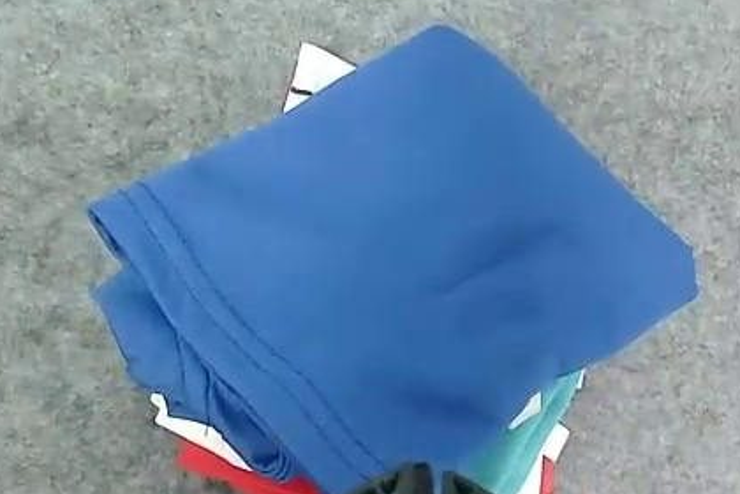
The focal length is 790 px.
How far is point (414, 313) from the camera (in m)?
0.263
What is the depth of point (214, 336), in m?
0.247
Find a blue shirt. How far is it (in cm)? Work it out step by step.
Location: (400, 270)
Endpoints: (155, 397), (601, 166)
Apparent span = √((601 − 155)² + (397 − 166)²) = 502 px
Real span ≈ 17.5 cm
Depth = focal length × real span / apparent span = 790 × 17.5 / 502 = 27.5 cm
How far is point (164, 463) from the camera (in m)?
0.302
